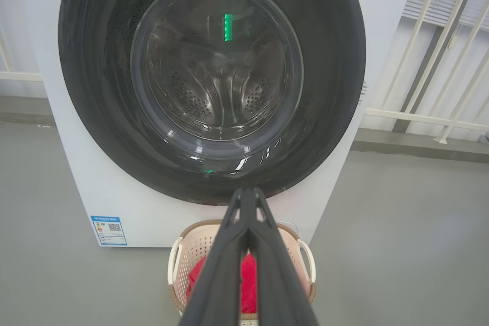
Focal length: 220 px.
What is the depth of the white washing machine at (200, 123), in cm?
41.8
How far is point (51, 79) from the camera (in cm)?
34.5
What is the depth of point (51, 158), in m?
0.859
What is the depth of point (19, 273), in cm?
48.2
